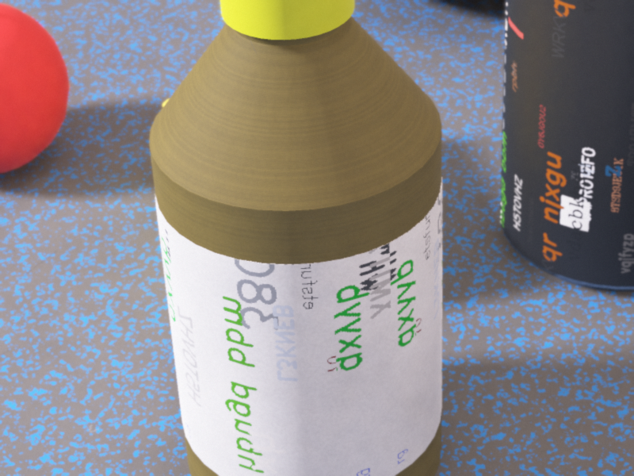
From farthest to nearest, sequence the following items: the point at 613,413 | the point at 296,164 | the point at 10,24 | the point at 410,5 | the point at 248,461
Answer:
1. the point at 410,5
2. the point at 10,24
3. the point at 613,413
4. the point at 248,461
5. the point at 296,164

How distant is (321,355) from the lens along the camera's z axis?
14.92 inches

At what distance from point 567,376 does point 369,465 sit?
0.276 ft

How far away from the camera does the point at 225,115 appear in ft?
1.181

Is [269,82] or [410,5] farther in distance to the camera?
[410,5]

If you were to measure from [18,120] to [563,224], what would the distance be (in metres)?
0.182

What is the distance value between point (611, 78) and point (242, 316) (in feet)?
0.447

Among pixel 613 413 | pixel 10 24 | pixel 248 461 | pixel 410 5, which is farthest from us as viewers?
pixel 410 5

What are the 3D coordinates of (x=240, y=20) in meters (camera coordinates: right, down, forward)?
(-0.017, -0.047, 0.354)

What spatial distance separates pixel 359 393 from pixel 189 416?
51 mm

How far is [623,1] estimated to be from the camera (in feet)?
1.419

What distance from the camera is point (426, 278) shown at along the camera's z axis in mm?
387

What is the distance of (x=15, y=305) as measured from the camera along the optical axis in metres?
0.500

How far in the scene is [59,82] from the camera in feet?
1.789

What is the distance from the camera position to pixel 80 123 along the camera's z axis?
1.926 feet

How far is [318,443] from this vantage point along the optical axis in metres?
0.395

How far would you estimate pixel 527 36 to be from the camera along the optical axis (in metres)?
0.459

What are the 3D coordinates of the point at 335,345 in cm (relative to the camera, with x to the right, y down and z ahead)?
(0.4, 2.5, 37.8)

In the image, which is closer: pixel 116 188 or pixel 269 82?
pixel 269 82

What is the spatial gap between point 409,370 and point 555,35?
0.112 meters

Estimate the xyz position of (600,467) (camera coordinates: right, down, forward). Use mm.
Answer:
(75, 61, 431)

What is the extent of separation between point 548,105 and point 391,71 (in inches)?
4.06

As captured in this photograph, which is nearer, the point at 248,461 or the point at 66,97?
the point at 248,461
